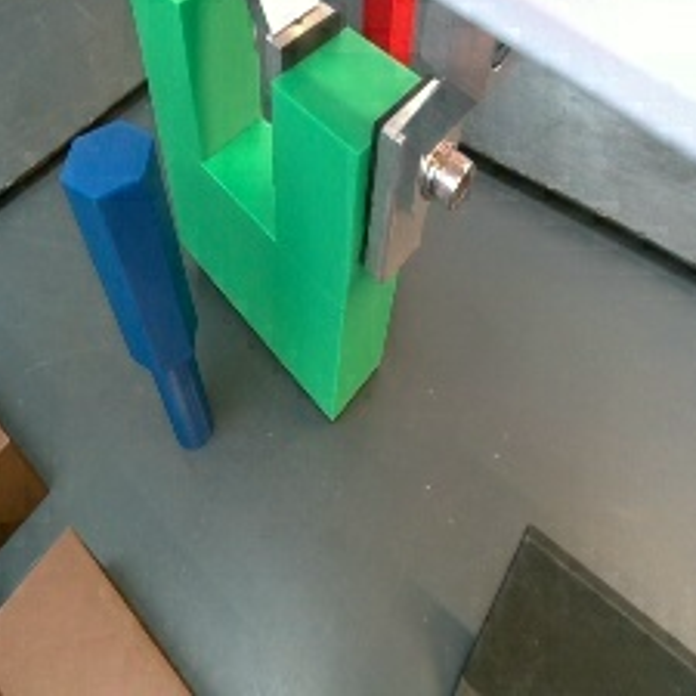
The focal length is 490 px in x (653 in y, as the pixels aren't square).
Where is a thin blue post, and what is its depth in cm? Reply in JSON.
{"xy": [112, 180], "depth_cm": 11.1}
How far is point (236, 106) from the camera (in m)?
0.193
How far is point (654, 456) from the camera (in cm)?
18.1
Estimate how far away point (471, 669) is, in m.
0.140
